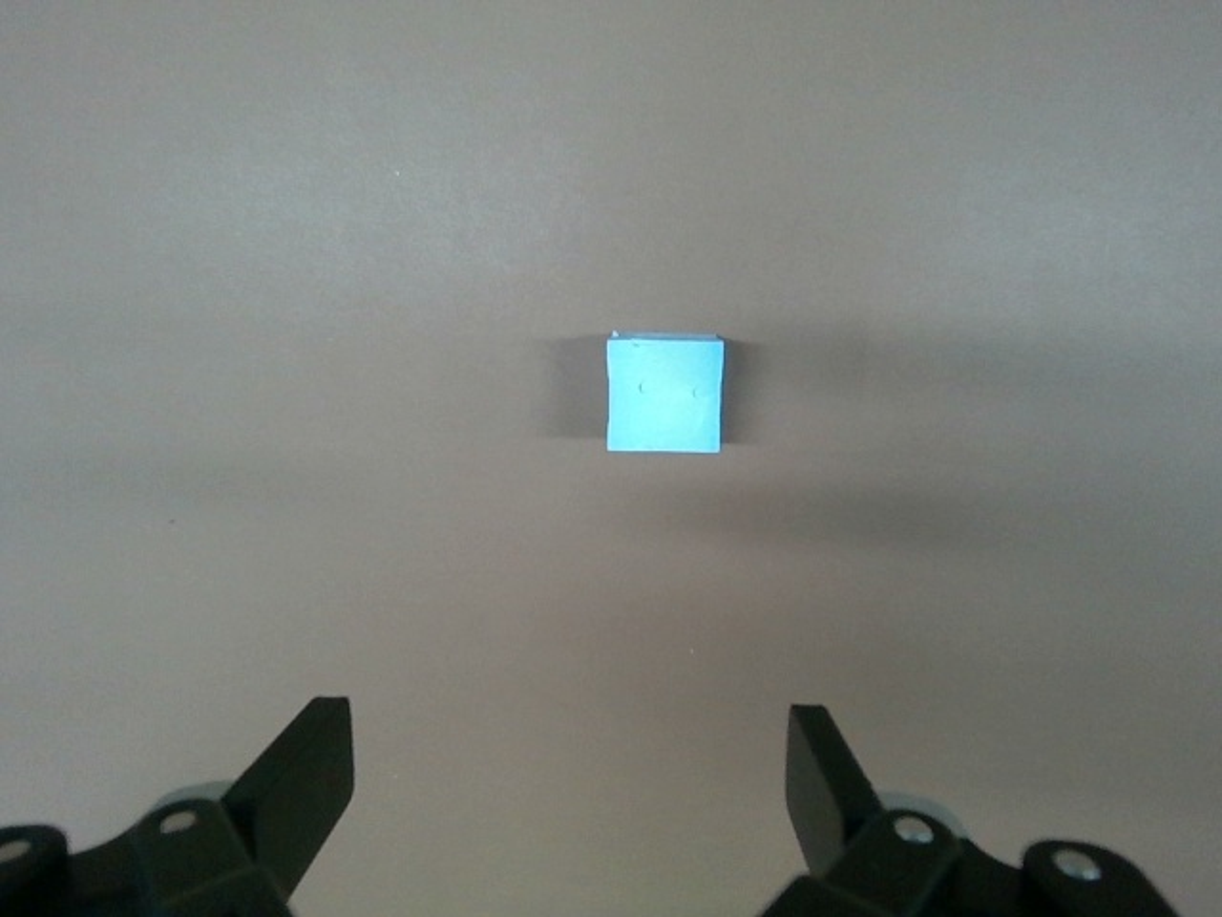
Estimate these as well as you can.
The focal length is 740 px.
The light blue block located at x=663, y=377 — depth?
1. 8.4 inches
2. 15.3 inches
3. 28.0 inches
2

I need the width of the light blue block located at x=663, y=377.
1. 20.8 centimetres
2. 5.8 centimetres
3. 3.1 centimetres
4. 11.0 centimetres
2

